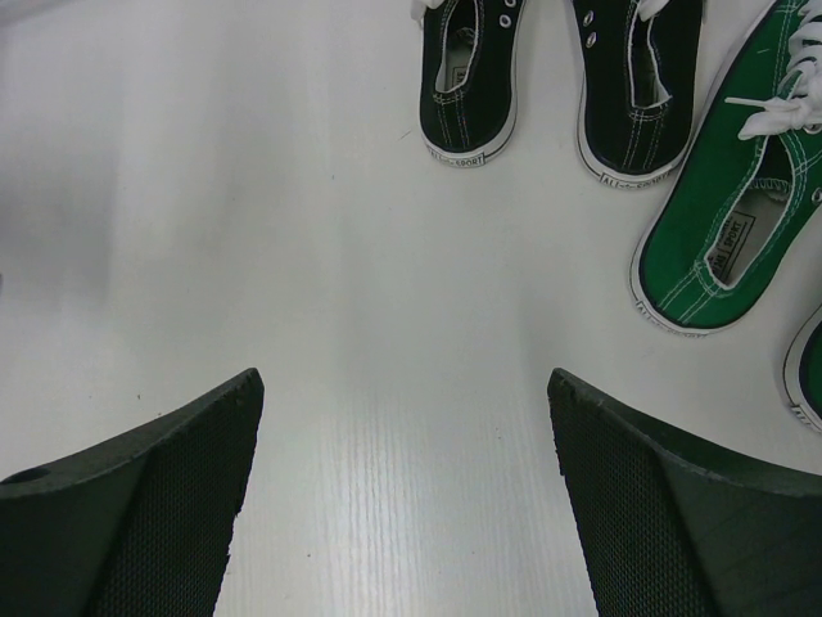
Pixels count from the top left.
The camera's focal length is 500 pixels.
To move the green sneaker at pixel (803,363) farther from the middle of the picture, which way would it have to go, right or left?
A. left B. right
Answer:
B. right
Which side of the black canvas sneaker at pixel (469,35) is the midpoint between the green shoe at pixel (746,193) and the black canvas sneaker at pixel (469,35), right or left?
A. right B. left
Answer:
A. right
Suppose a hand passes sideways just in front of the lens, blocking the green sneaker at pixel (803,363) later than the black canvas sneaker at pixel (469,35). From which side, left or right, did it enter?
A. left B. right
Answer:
A. left
